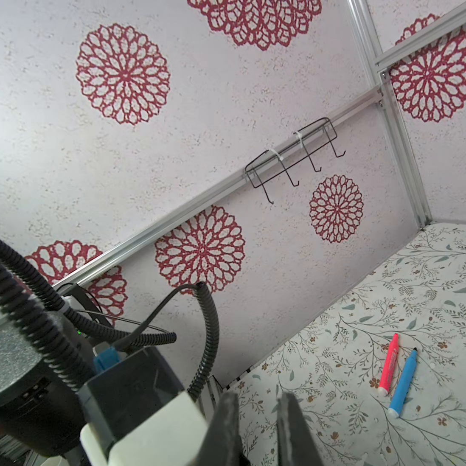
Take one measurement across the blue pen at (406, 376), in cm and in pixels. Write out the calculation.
Actual span: about 11.6 cm
Edges: (392, 416), (416, 349)
Apparent span = sqrt((416 - 392)^2 + (416 - 349)^2) = 71 px
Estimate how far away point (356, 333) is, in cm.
59.0
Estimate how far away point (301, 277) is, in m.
0.763
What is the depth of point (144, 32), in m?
0.562
